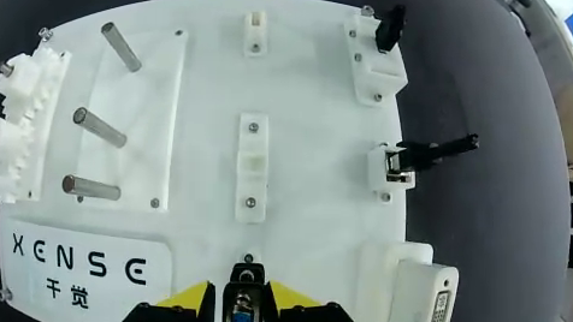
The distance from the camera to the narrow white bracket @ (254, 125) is 14 cm.
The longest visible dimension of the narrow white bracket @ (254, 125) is 6 cm.
